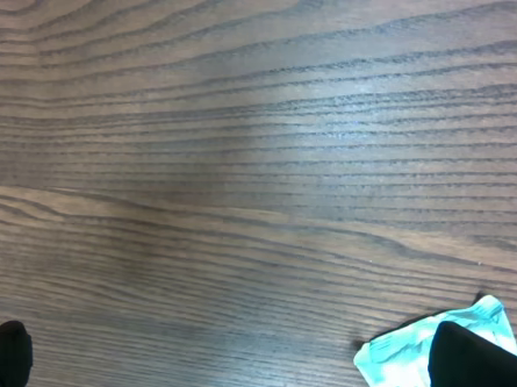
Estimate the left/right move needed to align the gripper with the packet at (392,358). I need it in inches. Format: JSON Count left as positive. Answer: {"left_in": -3.7}
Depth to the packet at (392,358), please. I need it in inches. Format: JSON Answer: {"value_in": 8.3}
